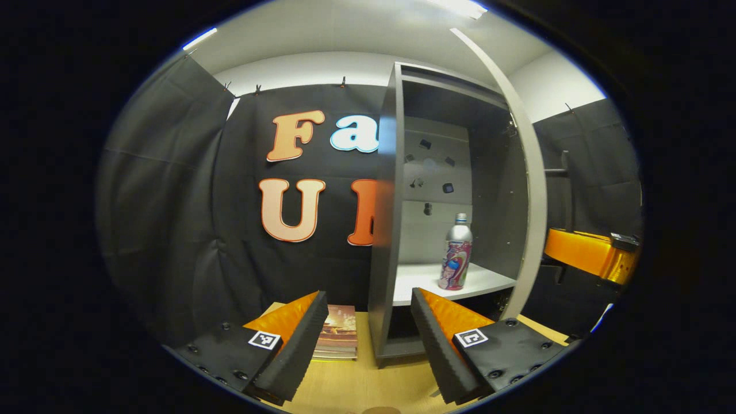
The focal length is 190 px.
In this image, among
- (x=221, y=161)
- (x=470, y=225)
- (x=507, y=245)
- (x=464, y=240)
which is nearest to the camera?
(x=464, y=240)

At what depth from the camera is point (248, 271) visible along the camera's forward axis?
740mm

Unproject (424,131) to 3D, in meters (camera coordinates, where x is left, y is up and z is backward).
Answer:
(-0.223, 0.338, -0.623)

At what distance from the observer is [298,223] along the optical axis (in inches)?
29.50

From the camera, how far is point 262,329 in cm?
7.3

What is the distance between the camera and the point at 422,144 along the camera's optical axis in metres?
0.621

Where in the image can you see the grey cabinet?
(382, 230)

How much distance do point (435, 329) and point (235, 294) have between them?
1066 millimetres

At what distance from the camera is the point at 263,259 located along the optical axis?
75.0 cm

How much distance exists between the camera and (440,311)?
3.87 inches

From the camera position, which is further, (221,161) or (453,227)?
(221,161)

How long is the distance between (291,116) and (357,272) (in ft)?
3.023

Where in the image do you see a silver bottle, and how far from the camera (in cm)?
[457,253], 35.4 cm

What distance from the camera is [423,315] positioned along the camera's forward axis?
10.0 centimetres

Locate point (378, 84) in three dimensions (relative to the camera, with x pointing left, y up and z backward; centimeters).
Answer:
(-6.7, 77.7, -79.1)

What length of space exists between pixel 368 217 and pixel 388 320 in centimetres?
48.4

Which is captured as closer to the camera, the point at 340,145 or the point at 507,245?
the point at 507,245

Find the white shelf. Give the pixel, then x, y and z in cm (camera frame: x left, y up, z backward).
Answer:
(488,282), at (-32.2, -21.7, -37.1)

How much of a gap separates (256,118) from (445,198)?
1058 millimetres

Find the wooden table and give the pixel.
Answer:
(368, 386)

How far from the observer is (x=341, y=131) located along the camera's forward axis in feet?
2.555
